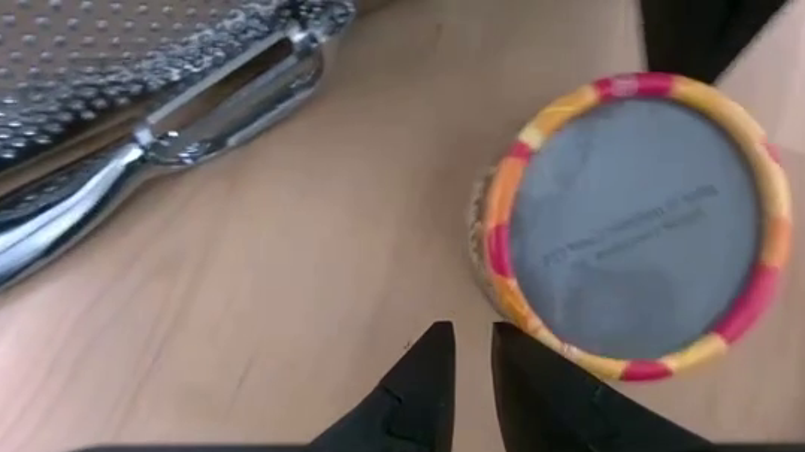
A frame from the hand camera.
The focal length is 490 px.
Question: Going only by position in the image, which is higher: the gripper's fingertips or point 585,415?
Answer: the gripper's fingertips

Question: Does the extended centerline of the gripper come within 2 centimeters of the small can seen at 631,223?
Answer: no

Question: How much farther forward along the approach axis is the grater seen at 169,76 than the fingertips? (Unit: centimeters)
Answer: roughly 4 centimeters

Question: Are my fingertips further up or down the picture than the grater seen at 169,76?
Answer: down

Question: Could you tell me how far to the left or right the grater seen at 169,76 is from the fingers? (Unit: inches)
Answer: left 3 inches

